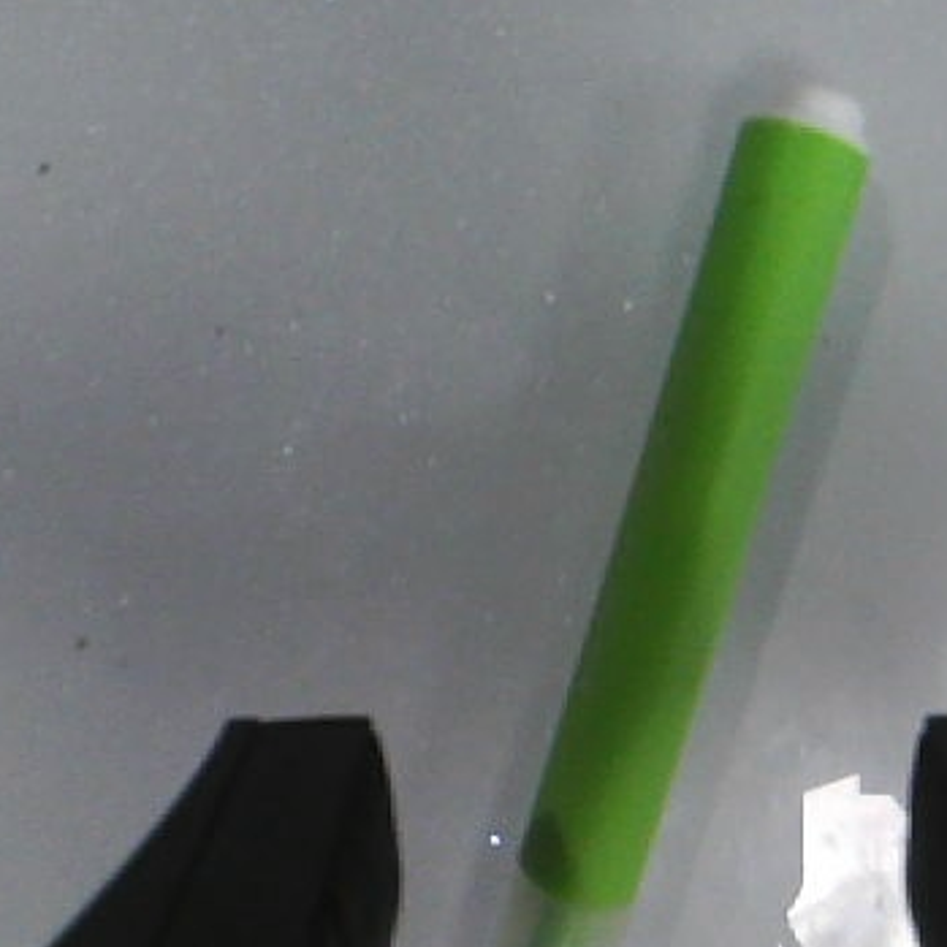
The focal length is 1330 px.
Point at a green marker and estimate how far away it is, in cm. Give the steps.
Pixel: (799, 166)
Opposite edges: (572, 908), (822, 91)
Size in pixels = sqrt((822 - 572)**2 + (908 - 91)**2) = 854 px
Actual size ~ 10.8 cm
Depth = focal length * actual size / size in pixels = 1330 * 10.8 / 854 = 16.8 cm
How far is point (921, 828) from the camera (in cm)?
11.2
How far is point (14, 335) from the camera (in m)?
0.17
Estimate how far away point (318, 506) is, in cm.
17.2
